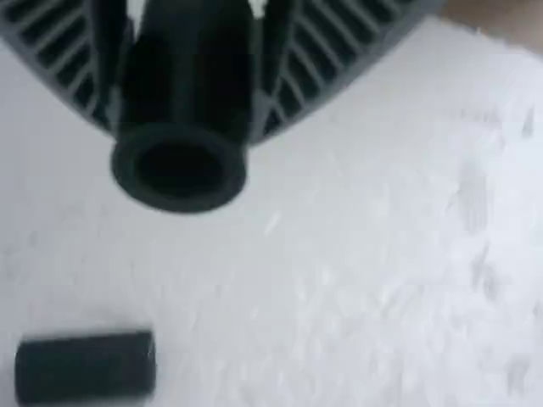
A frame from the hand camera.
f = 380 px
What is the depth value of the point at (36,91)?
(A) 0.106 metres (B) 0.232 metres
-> B
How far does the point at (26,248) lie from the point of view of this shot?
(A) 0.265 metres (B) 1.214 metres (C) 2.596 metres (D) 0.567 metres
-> A
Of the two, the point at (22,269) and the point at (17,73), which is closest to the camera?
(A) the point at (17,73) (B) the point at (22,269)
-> A
